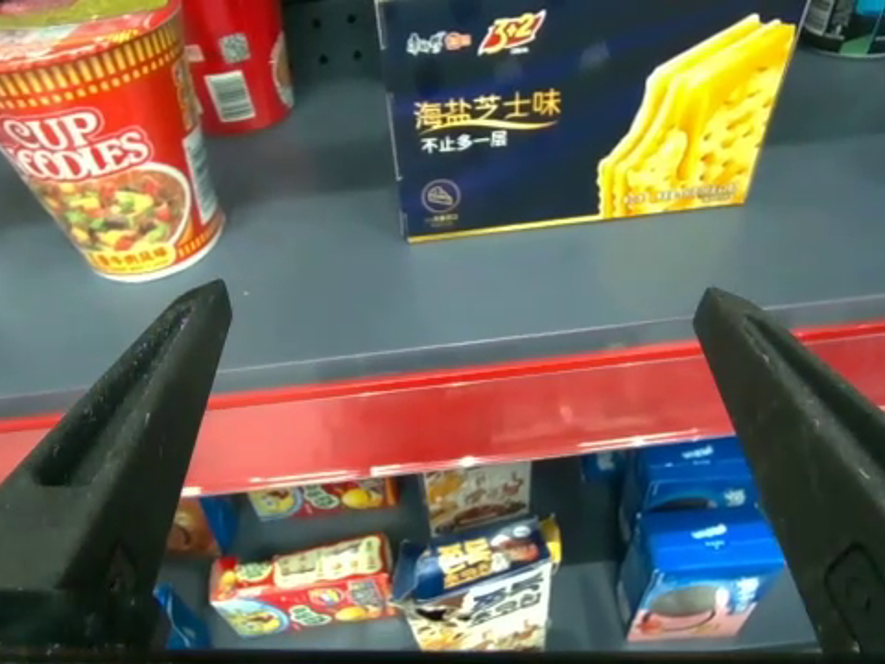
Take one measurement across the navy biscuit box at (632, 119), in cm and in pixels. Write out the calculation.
Real size ≈ 16.3 cm
Edges: (391, 119), (767, 119)
Size in pixels = 767 - 391 = 376 px
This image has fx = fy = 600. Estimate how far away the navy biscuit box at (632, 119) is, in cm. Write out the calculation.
Depth = focal length · real size / size in pixels = 600 · 16.3 / 376 = 26.0 cm
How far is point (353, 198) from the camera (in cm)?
31.9
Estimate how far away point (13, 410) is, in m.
0.24
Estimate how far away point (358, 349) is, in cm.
23.7
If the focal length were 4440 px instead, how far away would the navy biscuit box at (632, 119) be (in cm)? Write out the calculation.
Depth = focal length · real size / size in pixels = 4440 · 16.3 / 376 = 192.5 cm
